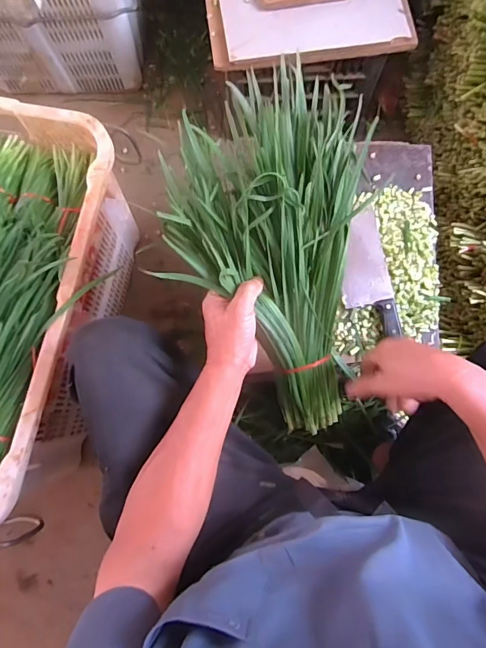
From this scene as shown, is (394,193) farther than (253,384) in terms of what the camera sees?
No

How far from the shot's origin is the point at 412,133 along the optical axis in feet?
3.34

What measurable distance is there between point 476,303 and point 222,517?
0.58 meters

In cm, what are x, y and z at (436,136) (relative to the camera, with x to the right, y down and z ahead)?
(42.6, -41.2, 90.3)

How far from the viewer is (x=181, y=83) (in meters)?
1.06

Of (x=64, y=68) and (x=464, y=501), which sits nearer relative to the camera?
(x=464, y=501)

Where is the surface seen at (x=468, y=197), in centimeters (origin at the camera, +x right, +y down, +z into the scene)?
(44.1, -24.7, 80.3)

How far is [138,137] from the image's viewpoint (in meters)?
1.00

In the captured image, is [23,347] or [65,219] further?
[65,219]

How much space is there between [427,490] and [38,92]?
4.043 ft

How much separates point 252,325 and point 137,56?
86.2 cm

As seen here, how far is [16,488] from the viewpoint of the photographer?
55.8 cm

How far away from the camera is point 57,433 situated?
2.265ft

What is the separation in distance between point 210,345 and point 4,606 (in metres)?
0.77

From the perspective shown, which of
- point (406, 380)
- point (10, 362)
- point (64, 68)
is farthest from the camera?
point (64, 68)

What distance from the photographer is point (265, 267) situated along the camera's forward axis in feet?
1.67

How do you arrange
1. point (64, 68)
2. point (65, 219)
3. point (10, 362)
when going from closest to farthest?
point (10, 362)
point (65, 219)
point (64, 68)

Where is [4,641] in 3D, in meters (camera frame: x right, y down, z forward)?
(-0.471, 0.626, 0.810)

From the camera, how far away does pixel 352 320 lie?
0.68 m

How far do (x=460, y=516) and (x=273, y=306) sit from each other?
1.144 feet

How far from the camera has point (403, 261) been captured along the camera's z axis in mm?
679

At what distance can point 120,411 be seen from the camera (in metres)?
0.47

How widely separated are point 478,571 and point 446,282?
0.52 m
